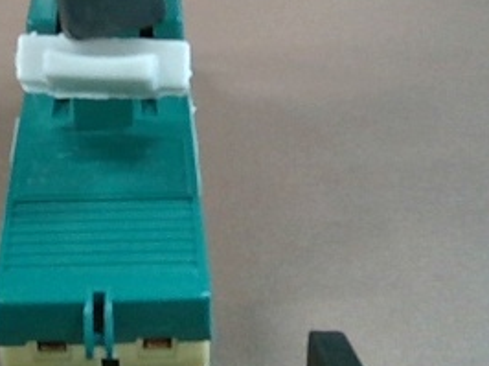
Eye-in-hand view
Prompt: wondering how long the white lever is
Roughly is fine.
Response: about 4 cm

Prompt: Could you work out the distance between the load switch seen at (100, 225) and the white lever seen at (100, 65)? Roughly is fine.
Response: about 3 cm

Prompt: If I'm looking through this camera, how far away is the load switch? Roughly is fine.
Response: about 15 cm

